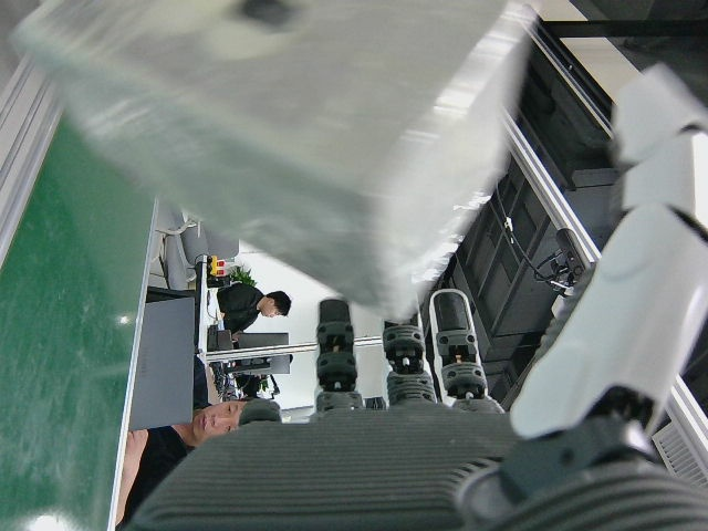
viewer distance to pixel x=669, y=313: 7.1 cm.
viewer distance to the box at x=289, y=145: 14.9 cm.
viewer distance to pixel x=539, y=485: 6.9 cm.
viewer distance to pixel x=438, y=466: 7.7 cm.
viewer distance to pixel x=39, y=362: 34.0 cm.
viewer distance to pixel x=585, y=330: 7.7 cm.
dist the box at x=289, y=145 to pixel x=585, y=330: 10.0 cm.
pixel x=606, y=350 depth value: 7.2 cm.
